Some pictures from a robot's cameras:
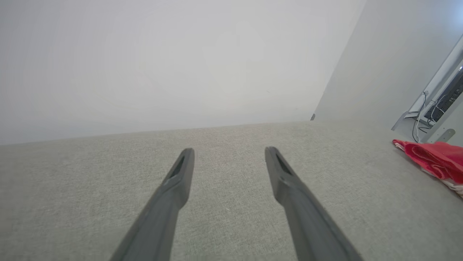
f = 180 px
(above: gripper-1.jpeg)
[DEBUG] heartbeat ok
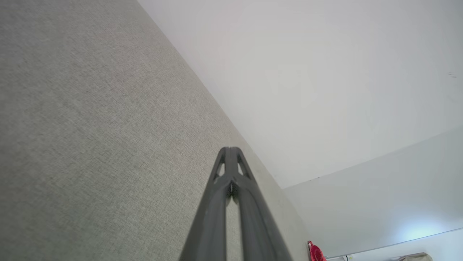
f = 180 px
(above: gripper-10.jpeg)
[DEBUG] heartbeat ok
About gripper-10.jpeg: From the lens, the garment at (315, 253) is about 0.51 m away.
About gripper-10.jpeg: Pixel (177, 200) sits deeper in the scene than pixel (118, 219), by 0.05 m.
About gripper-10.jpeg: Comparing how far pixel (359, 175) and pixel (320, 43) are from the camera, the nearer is pixel (320, 43).
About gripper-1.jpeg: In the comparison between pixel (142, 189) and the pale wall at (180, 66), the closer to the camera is pixel (142, 189).
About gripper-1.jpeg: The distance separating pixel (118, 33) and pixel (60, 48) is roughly 0.11 m.
